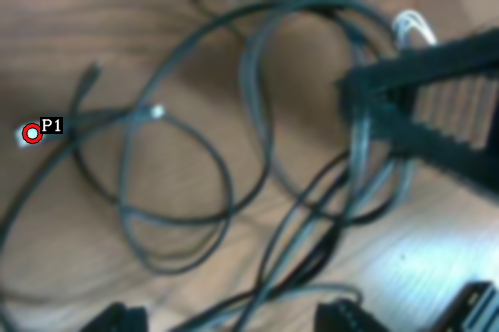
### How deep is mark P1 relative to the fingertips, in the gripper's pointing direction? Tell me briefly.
Along the tool axis, mark P1 sits beyond the tool tip by 6.6 inches.

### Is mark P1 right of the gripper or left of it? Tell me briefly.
Relative to my fingers, mark P1 is on my left.

